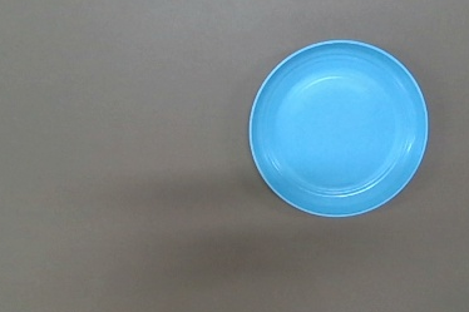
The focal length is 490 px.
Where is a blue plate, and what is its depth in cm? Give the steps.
Location: (340, 113)
Endpoints: (250, 128), (426, 128)
Apparent span = 426 - 250 = 176 px
Real span: about 19.5 cm
Distance = focal length * real span / apparent span = 490 * 19.5 / 176 = 54.3 cm
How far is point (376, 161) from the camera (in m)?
0.558
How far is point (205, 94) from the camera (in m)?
0.554
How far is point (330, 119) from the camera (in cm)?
55.2
